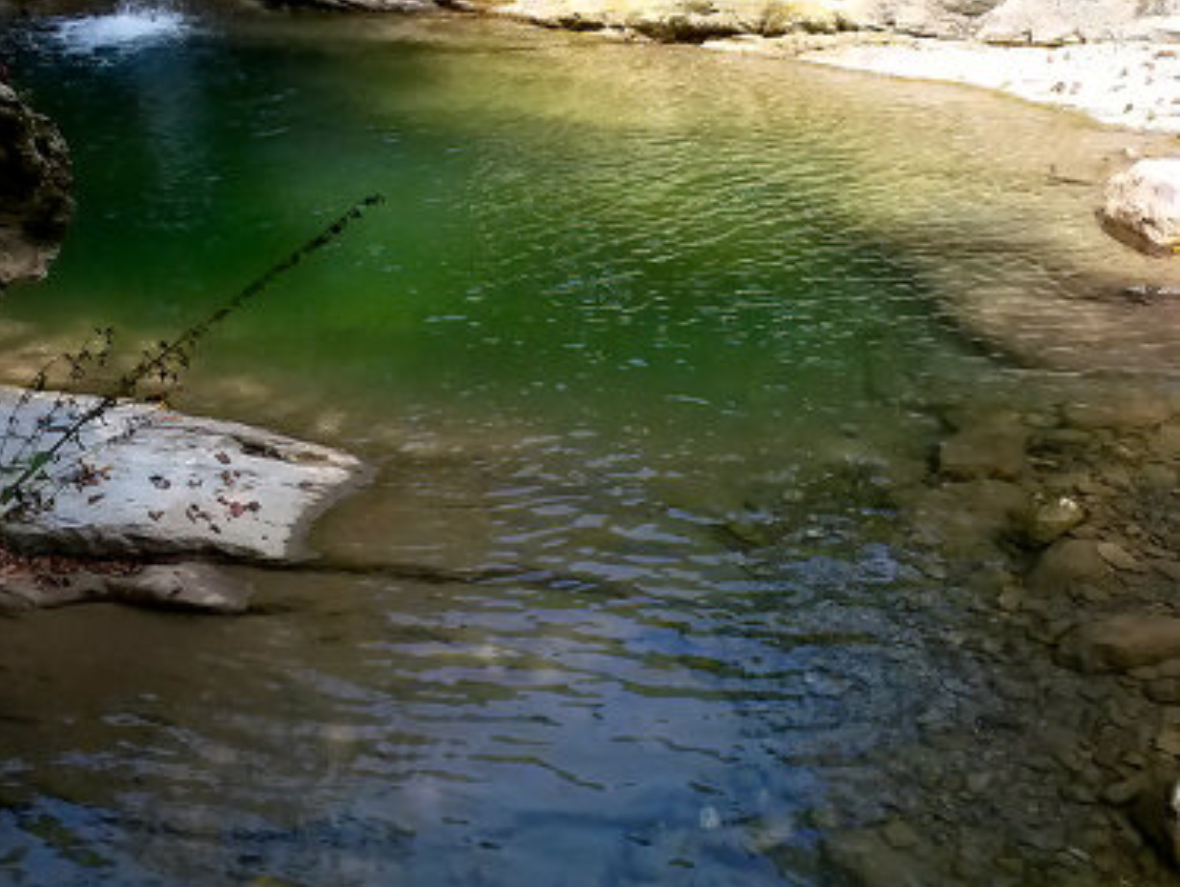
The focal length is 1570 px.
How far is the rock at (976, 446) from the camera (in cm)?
675.2
